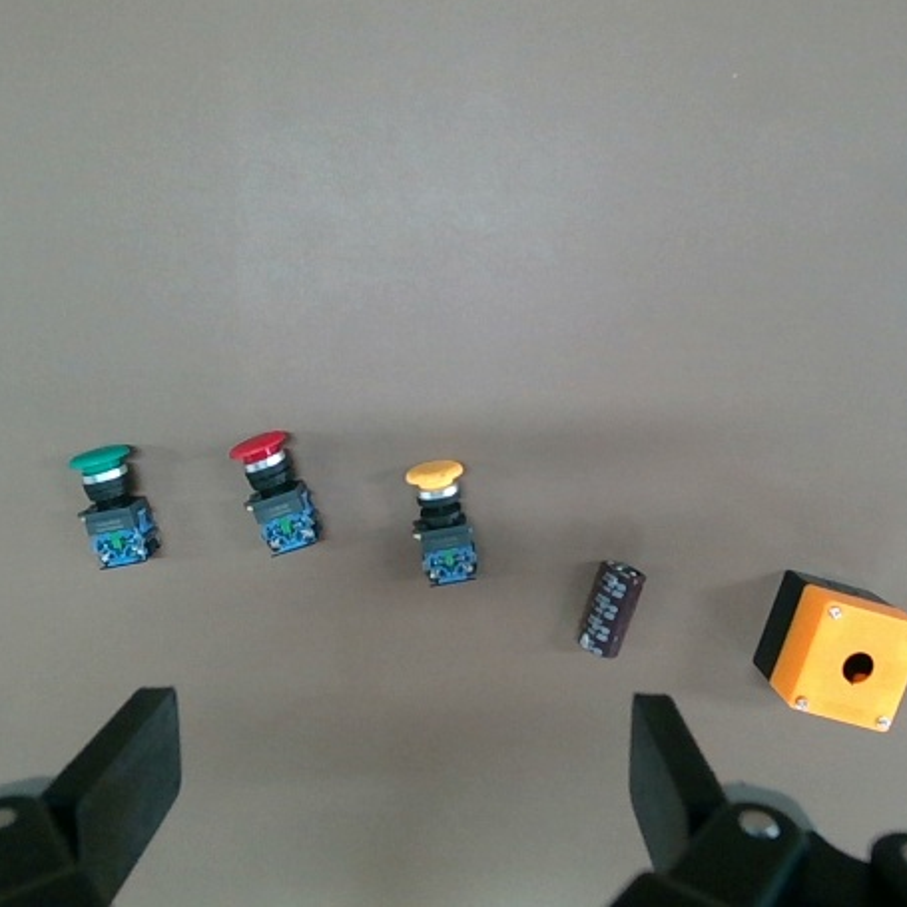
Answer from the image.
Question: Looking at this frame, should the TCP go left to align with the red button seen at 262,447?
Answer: Yes.

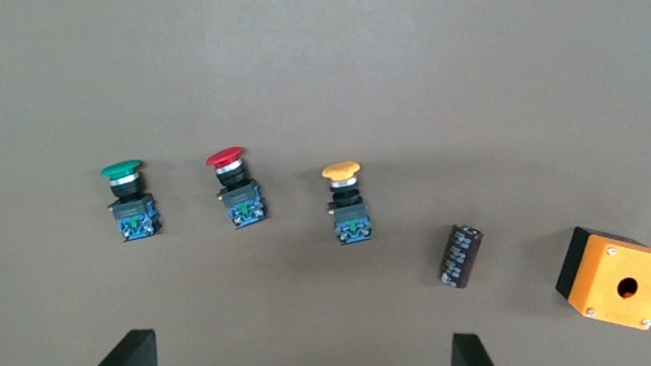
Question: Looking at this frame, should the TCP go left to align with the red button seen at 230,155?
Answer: Yes.

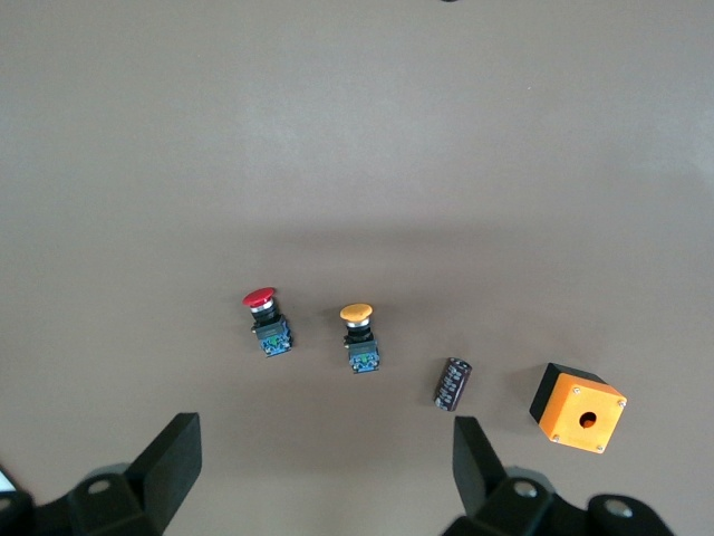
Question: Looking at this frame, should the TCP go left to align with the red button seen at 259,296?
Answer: Yes.

